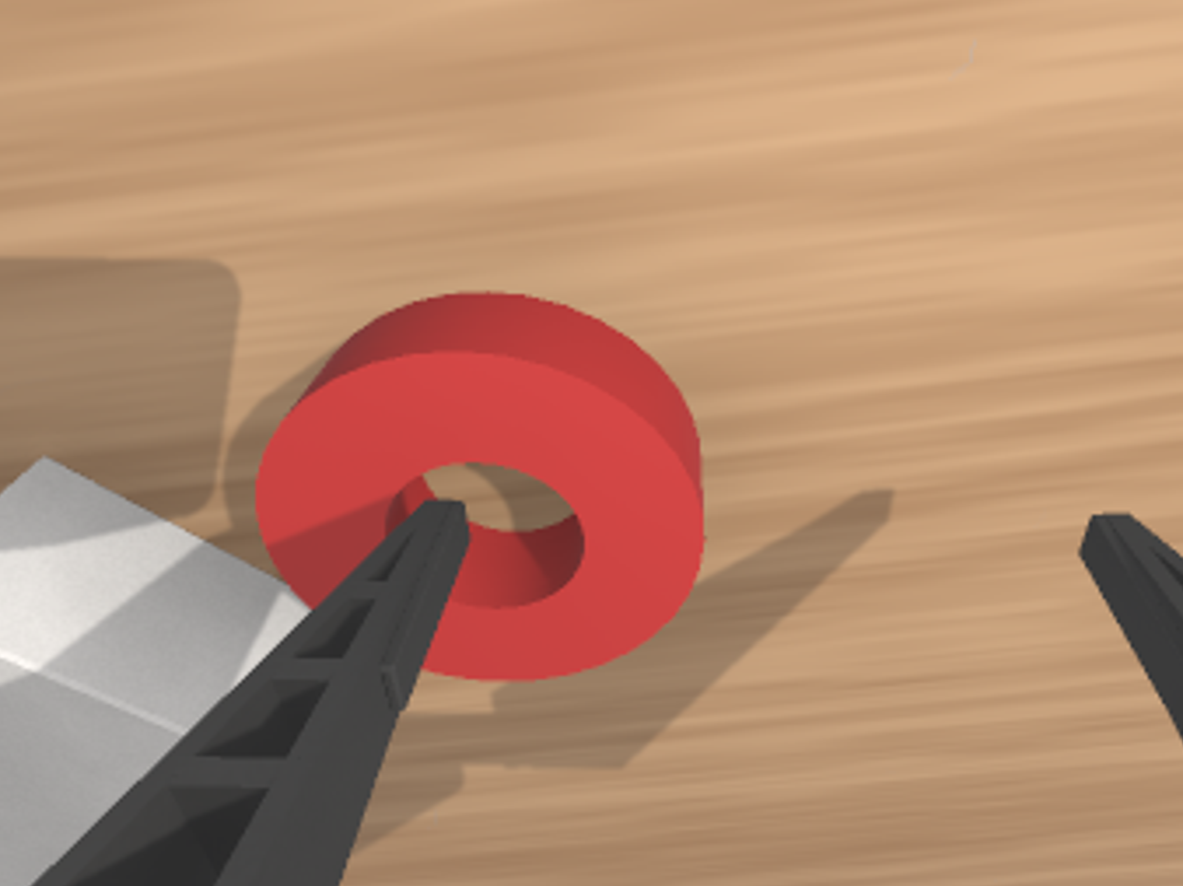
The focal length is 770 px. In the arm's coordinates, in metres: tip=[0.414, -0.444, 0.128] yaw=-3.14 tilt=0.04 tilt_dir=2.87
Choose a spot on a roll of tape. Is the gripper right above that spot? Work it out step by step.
Roll of tape: pixel (523, 414)
Spot straight below the gripper: (758, 412)
Error right in the image ~ -0.037 m
Error up in the image ~ 0.013 m
Image right, in the arm's axes = (cos(yaw), sin(yaw)) = (cos(-3.14), sin(-3.14)) = (-1.000, -0.002)
Image up, in the arm's axes = (-sin(yaw), cos(yaw)) = (0.002, -1.000)
Move = error right * image right + error up * image up = -0.037 * (-1.000, -0.002) + 0.013 * (0.002, -1.000) = (0.037, -0.013) m
Target = tip + move = (0.414, -0.444) + (0.037, -0.013) = (0.451, -0.457) m
Length of the move = sqrt(0.037**2 + (-0.013)**2) = 0.039 m
Lined up (within 0.02 m)? 0.039 >= 0.02, so no
